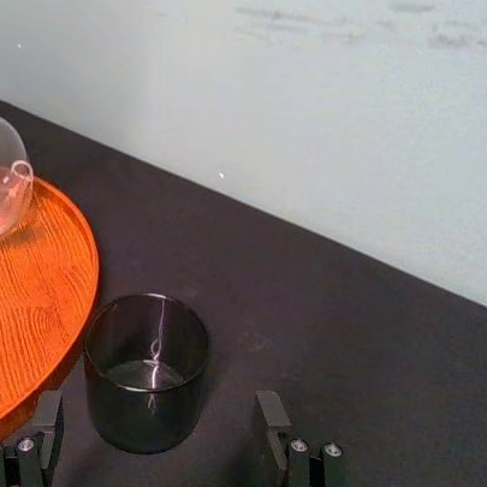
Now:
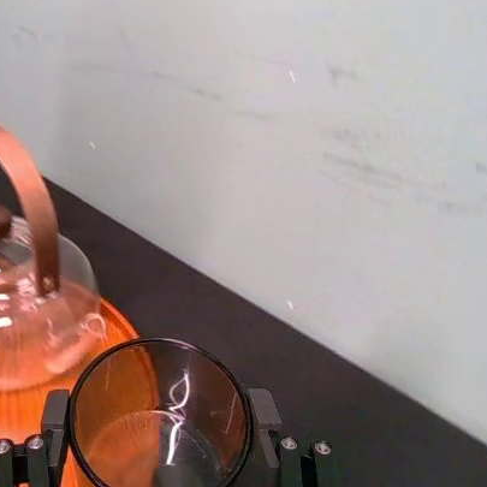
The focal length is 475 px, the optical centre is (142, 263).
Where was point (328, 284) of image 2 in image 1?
[253, 144]
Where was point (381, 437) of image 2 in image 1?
[305, 271]
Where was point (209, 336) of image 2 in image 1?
[145, 206]
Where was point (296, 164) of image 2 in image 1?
[213, 24]
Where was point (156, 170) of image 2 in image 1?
[84, 58]
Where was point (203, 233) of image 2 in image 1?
[135, 118]
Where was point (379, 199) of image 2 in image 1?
[290, 45]
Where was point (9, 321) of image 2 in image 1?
out of view
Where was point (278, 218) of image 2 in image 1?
[202, 85]
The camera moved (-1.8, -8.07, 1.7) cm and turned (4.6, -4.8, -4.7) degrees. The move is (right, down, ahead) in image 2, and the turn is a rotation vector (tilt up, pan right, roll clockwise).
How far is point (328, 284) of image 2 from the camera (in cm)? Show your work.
In image 1: (253, 144)
Lens distortion: small
Corrected for the turn = (253, 144) rotated by (-4.6, 4.8, 4.7) degrees = (302, 193)
Parallax in y = 193 - 284 = -91 px
Pixels from centre = 193 - 263 = -70 px
Depth = (focal length · move down - pixels from centre · move ahead) / parallax = (475 · (-8.07) - (-70) · 1.7) / (-91) = (-3833.25 - (-119)) / (-91) = -3714.25 / (-91) = 40.8 cm
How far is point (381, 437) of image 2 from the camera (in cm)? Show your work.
In image 1: (305, 271)
Lens distortion: small
Corrected for the turn = (305, 271) rotated by (-4.6, 4.8, 4.7) degrees = (349, 326)
Parallax in y = 326 - 437 = -111 px
Pixels from centre = 326 - 263 = 63 px
Depth = (focal length · move down - pixels from centre · move ahead) / parallax = (475 · (-8.07) - 63 · 1.7) / (-111) = (-3833.25 - 107.1) / (-111) = -3940.35 / (-111) = 35.5 cm
